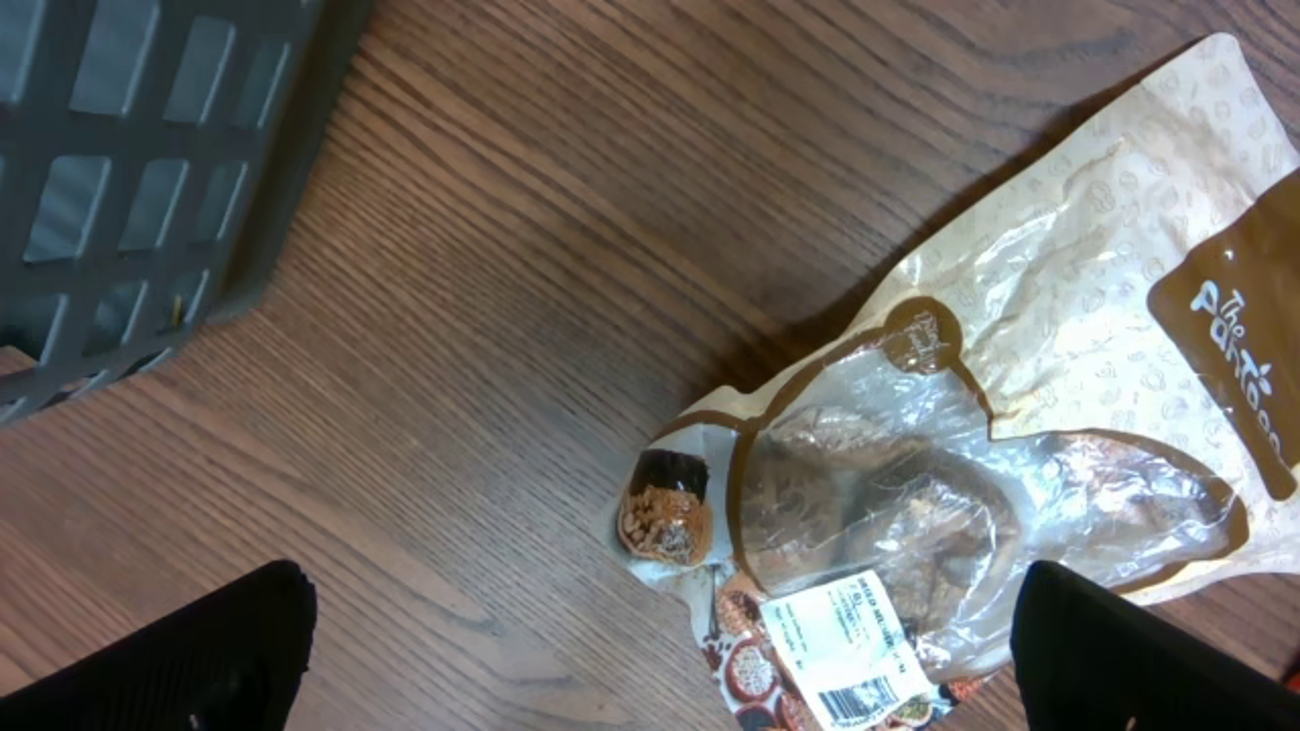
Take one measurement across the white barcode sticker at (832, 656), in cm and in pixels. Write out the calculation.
True span ≈ 3.8 cm
Edge pixels: (793, 676), (899, 624)
Span in the image = sqrt((899 - 793)^2 + (676 - 624)^2) = 118 px
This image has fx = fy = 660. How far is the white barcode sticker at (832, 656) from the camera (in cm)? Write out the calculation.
Distance from the camera = focal length * true span / span in the image = 660 * 3.8 / 118 = 21.3 cm
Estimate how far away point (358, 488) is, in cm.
26.7
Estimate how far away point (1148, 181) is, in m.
0.174
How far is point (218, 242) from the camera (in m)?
0.205
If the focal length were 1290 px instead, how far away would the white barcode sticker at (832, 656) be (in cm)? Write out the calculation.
Distance from the camera = focal length * true span / span in the image = 1290 * 3.8 / 118 = 41.5 cm
